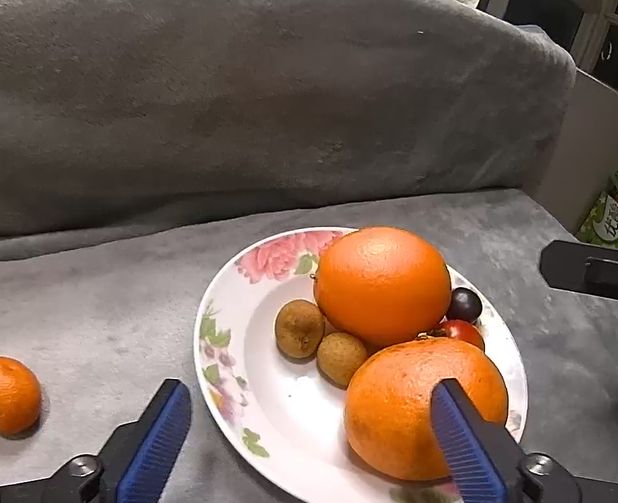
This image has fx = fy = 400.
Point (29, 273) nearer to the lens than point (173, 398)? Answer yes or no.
No.
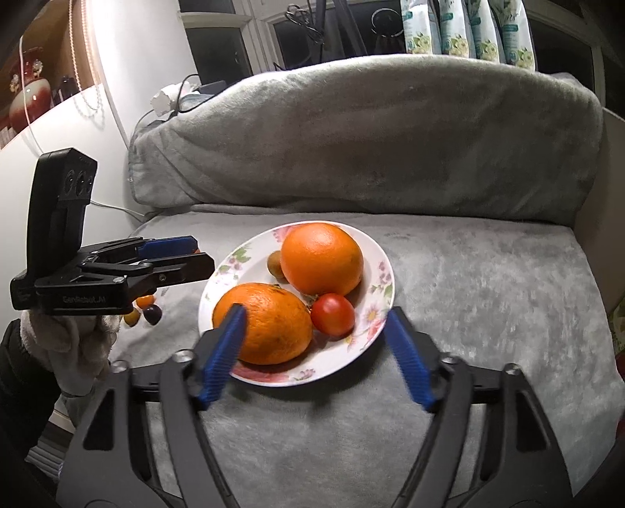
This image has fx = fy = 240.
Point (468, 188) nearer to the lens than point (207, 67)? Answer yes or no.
Yes.
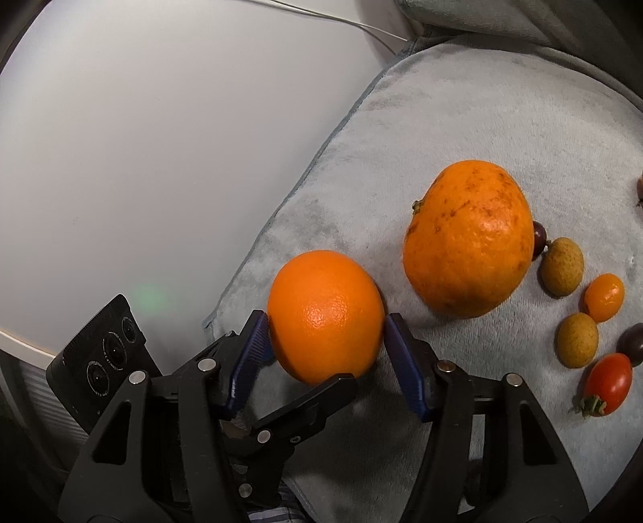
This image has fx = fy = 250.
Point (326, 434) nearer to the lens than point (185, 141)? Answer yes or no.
Yes.
